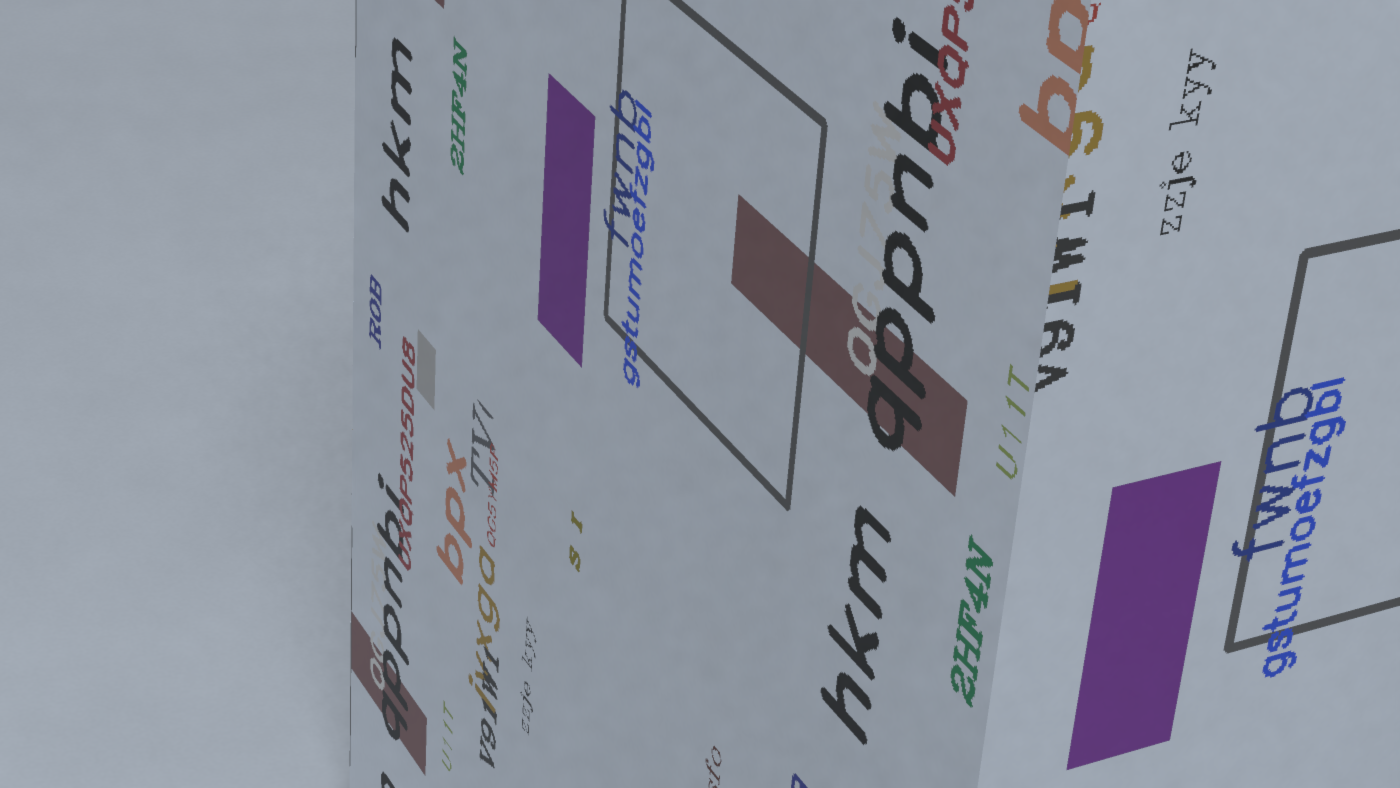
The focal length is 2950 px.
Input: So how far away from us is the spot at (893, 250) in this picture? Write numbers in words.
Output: twenty-seven centimetres
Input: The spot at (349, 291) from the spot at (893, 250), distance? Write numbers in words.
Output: thirty-four centimetres
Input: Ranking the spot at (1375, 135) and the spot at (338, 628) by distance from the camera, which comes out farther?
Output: the spot at (338, 628)
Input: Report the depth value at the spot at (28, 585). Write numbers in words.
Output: fifty centimetres
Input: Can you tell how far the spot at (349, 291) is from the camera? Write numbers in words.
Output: sixty centimetres
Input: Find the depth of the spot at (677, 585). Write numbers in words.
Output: thirty-three centimetres
